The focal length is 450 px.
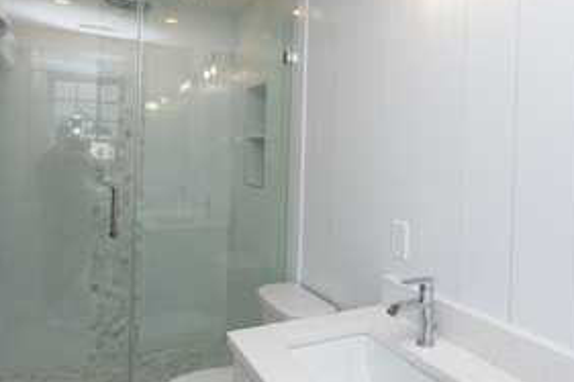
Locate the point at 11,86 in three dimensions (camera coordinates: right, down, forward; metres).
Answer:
(-1.44, -0.58, 2.56)

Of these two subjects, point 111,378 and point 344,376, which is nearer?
point 344,376

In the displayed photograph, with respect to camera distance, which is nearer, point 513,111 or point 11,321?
point 513,111

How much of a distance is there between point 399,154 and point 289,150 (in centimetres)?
99

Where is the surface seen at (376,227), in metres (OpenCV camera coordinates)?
(0.33, 0.12, 1.56)

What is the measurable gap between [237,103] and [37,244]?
137cm

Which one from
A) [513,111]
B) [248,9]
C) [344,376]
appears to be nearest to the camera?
[513,111]

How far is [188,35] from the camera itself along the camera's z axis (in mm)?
2627

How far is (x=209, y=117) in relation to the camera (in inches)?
109

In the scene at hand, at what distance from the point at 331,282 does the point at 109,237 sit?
138cm

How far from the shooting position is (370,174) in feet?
5.19

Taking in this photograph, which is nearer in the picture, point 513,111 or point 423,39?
point 513,111

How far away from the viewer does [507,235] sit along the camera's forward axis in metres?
1.02

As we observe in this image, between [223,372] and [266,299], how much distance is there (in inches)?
13.2

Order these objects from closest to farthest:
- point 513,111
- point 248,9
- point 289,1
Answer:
point 513,111
point 289,1
point 248,9

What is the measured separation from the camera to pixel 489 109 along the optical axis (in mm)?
1051

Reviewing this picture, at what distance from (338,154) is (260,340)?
860mm

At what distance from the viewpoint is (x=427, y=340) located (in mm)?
1171

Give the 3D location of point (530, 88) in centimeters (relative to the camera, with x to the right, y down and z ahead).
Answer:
(56, -24, 94)

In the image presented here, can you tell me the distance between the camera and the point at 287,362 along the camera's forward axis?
1.09 metres

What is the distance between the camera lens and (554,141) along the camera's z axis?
89 cm

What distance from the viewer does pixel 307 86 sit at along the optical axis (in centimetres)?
209

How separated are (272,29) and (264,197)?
945mm
